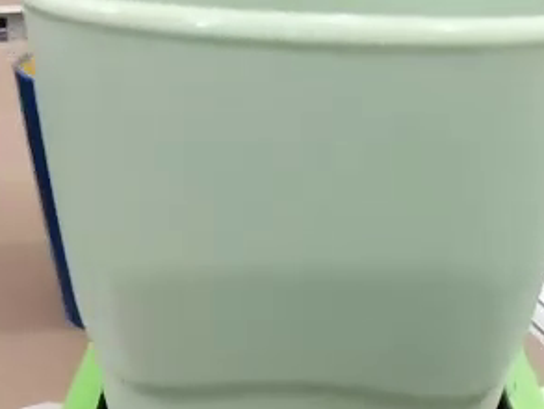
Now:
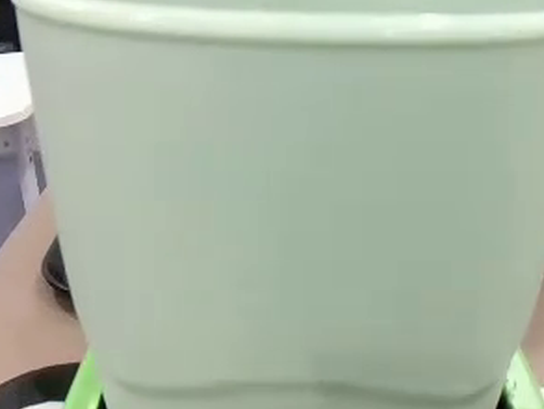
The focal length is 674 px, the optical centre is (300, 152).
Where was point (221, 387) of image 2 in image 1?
moved
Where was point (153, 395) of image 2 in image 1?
on the gripper
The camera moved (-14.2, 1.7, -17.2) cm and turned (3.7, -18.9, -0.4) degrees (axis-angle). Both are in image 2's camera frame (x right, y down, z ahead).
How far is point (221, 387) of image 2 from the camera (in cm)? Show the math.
In image 1: it moved, so can't triangulate
Depth: about 7.9 cm
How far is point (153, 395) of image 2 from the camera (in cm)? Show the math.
In image 1: it moves with the camera, so can't triangulate
Depth: about 8.5 cm
